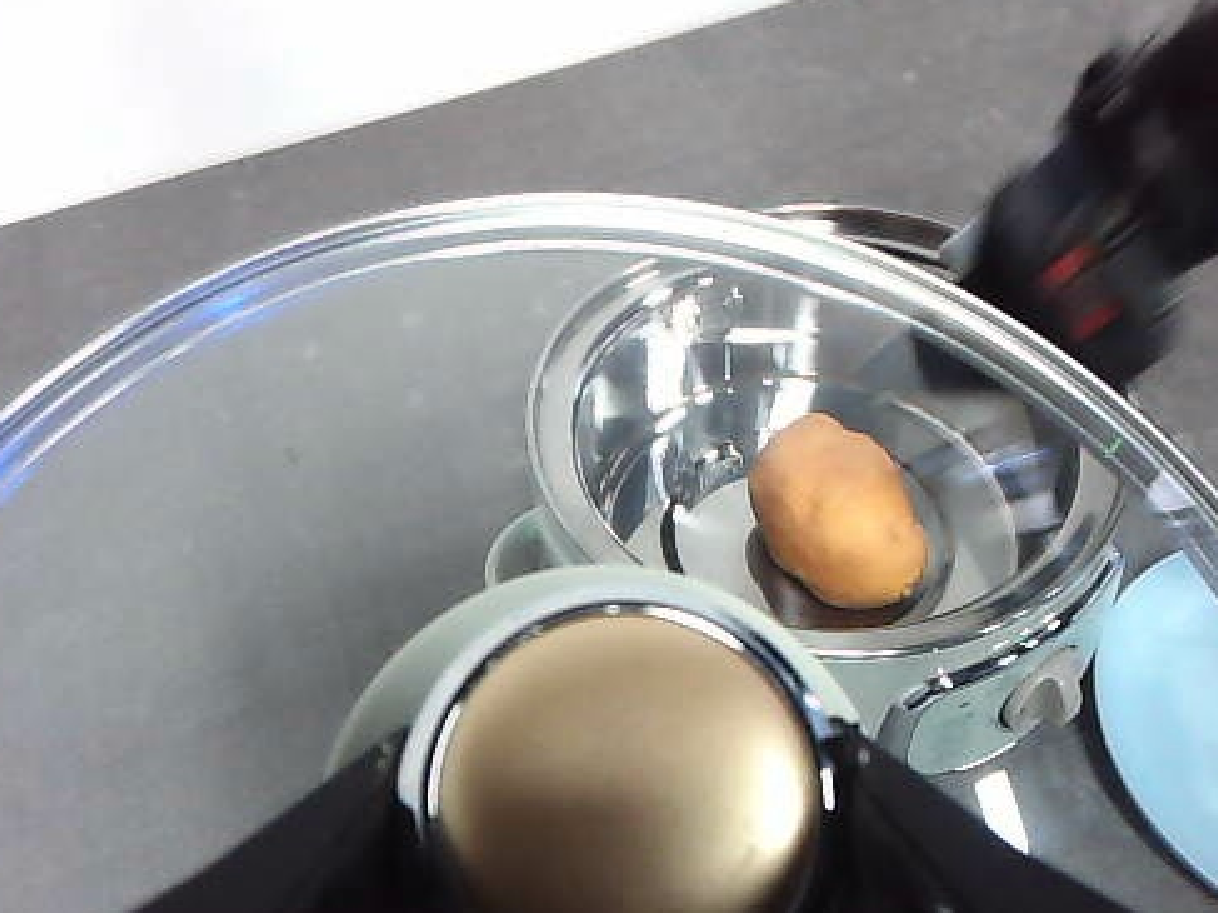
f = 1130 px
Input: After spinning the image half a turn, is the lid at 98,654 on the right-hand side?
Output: Yes.
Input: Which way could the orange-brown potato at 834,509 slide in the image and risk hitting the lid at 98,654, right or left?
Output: Left.
